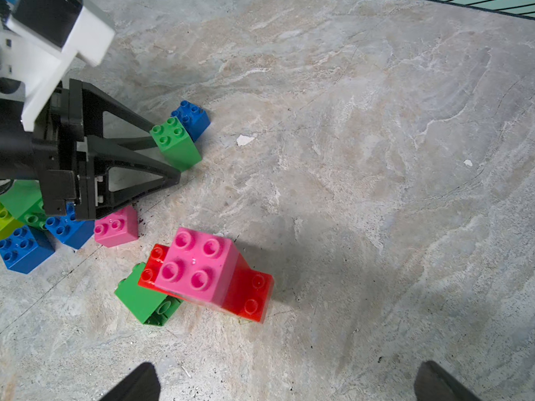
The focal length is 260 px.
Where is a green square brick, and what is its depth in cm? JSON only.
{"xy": [145, 301], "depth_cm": 21.4}
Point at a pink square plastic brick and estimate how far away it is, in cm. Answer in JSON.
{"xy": [197, 271], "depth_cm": 13.0}
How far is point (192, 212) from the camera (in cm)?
27.9
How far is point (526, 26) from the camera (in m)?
0.368
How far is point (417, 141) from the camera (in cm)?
30.2
